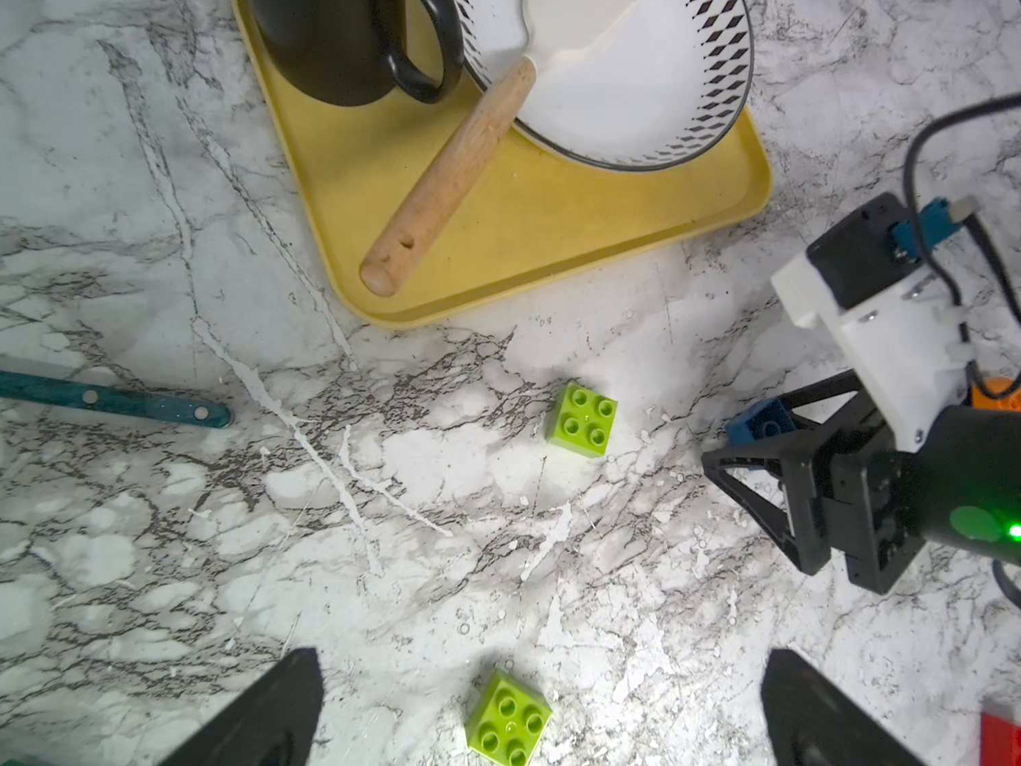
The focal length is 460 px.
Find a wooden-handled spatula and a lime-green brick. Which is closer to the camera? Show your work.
Wooden-handled spatula: pixel (446, 181), depth ≈ 17.0 cm
Lime-green brick: pixel (508, 721), depth ≈ 22.1 cm
Comparison: 17.0 < 22.1
Closer: wooden-handled spatula
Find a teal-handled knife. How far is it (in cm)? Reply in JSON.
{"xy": [78, 399], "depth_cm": 20.7}
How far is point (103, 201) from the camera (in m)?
0.227
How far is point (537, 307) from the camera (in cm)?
27.5
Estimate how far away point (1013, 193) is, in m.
0.397
